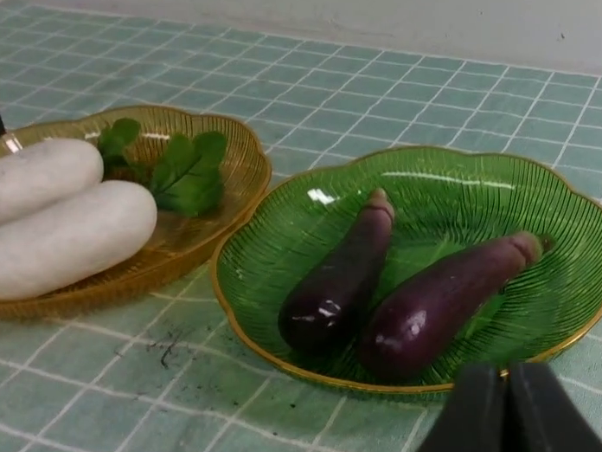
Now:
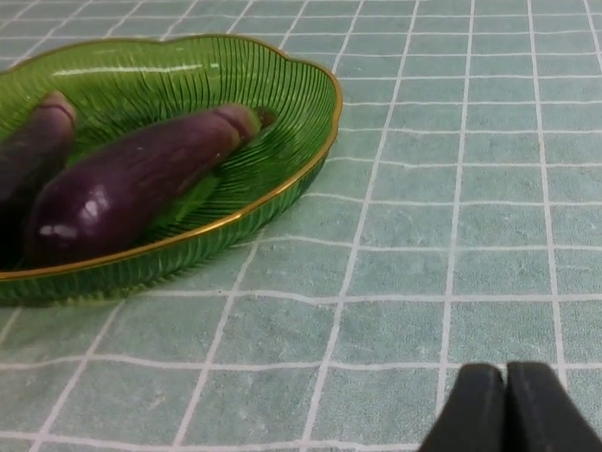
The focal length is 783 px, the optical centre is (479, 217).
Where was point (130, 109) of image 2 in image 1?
[432, 207]
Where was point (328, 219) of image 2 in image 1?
[595, 364]
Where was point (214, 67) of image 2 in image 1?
[507, 186]
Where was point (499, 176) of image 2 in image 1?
out of view
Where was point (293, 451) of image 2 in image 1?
out of view
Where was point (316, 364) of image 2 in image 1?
out of view
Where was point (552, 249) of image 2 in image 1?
out of view
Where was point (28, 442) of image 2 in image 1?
out of view
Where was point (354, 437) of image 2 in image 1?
out of view
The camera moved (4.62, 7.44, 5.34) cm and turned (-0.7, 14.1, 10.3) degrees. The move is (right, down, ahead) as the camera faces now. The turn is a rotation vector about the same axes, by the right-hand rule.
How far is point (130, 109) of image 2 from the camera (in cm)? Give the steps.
Same point in image 1: (432, 207)
Lens distortion: small
Corrected for the turn = (432, 207) rotated by (0.7, -14.1, -10.3) degrees = (231, 224)
Parallax in y = 224 - 109 = 115 px
Pixels from centre = 224 - 217 = 7 px
Depth = (focal length * move down - pixels from centre * move ahead) / parallax = (783 * 7.44 - 7 * 5.34) / 115 = (5825.52 - 37.38) / 115 = 5788.14 / 115 = 50.3 cm
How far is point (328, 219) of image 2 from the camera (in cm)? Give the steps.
Same point in image 1: (595, 364)
Lens distortion: small
Corrected for the turn = (595, 364) rotated by (0.7, -14.1, -10.3) degrees = (426, 347)
Parallax in y = 347 - 219 = 128 px
Pixels from centre = 347 - 217 = 130 px
Depth = (focal length * move down - pixels from centre * move ahead) / parallax = (783 * 7.44 - 130 * 5.34) / 128 = (5825.52 - 694.2) / 128 = 5131.32 / 128 = 40.1 cm
